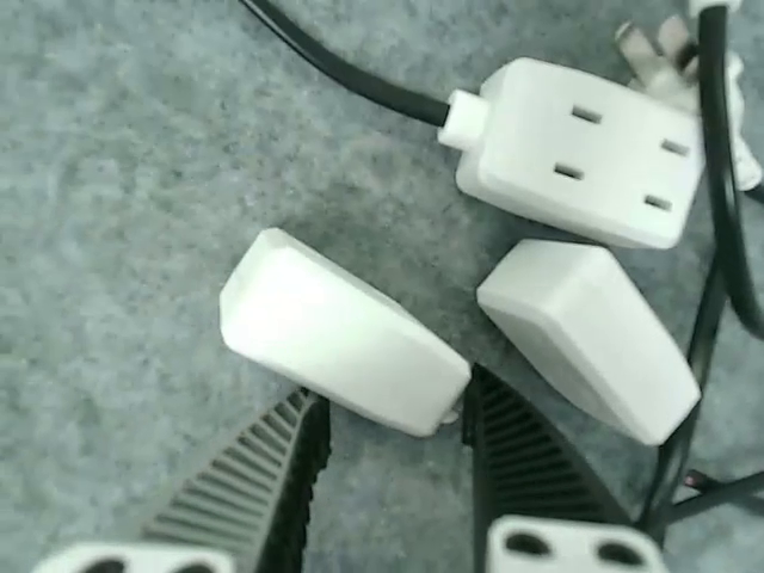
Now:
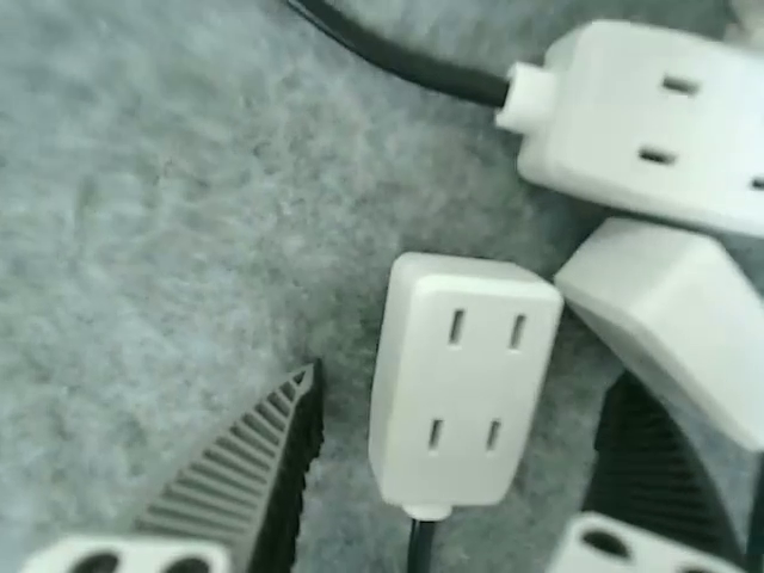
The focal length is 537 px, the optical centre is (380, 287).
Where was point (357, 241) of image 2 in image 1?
[312, 234]
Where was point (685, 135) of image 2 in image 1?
[591, 156]
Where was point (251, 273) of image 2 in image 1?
[215, 258]
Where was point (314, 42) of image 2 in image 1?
[285, 58]
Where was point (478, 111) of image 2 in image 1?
[423, 128]
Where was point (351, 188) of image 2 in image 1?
[309, 186]
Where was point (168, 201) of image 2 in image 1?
[144, 187]
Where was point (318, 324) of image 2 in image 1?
hidden
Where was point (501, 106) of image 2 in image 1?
[443, 125]
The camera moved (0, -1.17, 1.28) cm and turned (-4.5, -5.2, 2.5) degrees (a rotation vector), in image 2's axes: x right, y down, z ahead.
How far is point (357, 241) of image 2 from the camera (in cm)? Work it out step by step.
In image 1: (312, 234)
Lens distortion: small
Corrected for the turn = (312, 234) rotated by (4.5, 5.2, -2.5) degrees = (357, 194)
Parallax in y = 194 − 241 = -47 px
Pixels from centre = 194 − 287 = -93 px
Depth = (focal length × move down − pixels from centre × move ahead) / parallax = (537 × (-1.17) − (-93) × 1.28) / (-47) = (-628.29 − (-119.04)) / (-47) = -509.25 / (-47) = 10.8 cm
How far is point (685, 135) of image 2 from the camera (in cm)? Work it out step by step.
In image 1: (591, 156)
Lens distortion: small
Corrected for the turn = (591, 156) rotated by (4.5, 5.2, -2.5) degrees = (648, 93)
Parallax in y = 93 − 135 = -42 px
Pixels from centre = 93 − 287 = -194 px
Depth = (focal length × move down − pixels from centre × move ahead) / parallax = (537 × (-1.17) − (-194) × 1.28) / (-42) = (-628.29 − (-248.32)) / (-42) = -379.97 / (-42) = 9.0 cm
